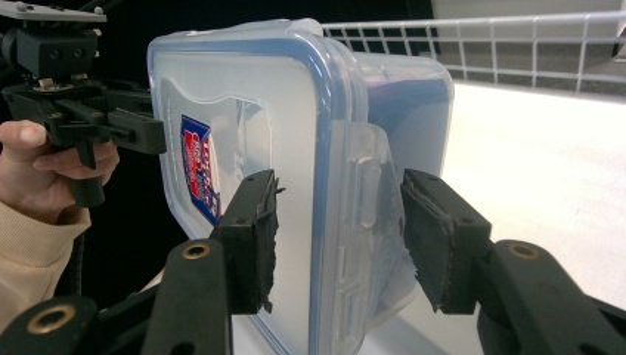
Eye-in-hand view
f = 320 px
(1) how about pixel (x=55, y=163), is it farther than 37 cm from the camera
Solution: No
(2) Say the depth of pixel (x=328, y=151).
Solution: Approximately 8.3 cm
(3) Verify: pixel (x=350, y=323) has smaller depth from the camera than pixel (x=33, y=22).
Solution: Yes
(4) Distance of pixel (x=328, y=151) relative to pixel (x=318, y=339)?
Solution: Approximately 5.8 cm
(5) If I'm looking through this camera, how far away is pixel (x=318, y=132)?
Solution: Approximately 8.5 cm
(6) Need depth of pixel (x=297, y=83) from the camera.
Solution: Approximately 9.1 cm
